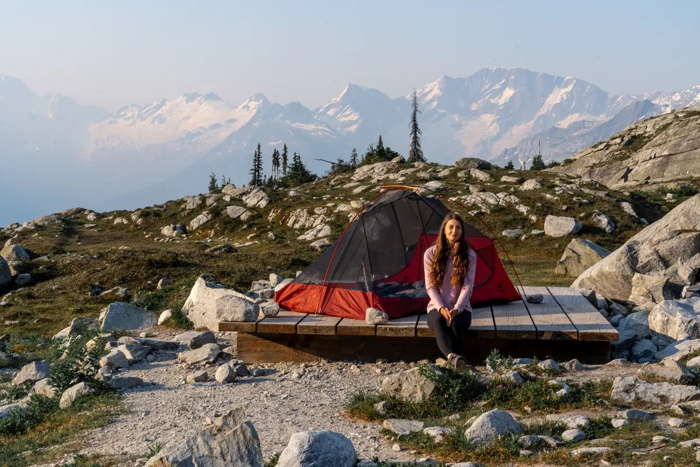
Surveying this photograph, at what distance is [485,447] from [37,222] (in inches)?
2026

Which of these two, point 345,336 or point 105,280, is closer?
point 345,336

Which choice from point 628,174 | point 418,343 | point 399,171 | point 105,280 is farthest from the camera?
point 628,174

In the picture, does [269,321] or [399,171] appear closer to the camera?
[269,321]

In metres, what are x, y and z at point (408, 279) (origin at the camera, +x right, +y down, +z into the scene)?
(1.09, 0.87, 10.98)

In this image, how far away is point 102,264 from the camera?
22.2m

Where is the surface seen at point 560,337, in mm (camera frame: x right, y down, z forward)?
(3321, 1645, 9234)

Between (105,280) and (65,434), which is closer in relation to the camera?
(65,434)

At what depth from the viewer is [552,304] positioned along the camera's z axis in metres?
11.5

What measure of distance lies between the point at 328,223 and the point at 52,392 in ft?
92.5

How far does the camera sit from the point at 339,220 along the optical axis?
3697 centimetres

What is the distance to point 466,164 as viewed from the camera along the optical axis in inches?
2147

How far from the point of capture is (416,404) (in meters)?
7.19

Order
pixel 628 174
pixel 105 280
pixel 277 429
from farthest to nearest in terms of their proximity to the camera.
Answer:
pixel 628 174
pixel 105 280
pixel 277 429

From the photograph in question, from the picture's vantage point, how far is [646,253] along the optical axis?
1533 centimetres

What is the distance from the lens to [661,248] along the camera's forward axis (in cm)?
1538

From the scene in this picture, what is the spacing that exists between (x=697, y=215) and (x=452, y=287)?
980cm

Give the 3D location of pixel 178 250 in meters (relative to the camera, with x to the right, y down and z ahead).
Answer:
(-8.10, 0.81, 27.67)

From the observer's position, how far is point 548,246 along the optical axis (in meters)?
28.2

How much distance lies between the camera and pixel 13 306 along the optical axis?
62.6ft

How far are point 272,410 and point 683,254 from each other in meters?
12.4

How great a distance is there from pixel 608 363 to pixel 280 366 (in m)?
5.21

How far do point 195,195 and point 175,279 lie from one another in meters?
33.1
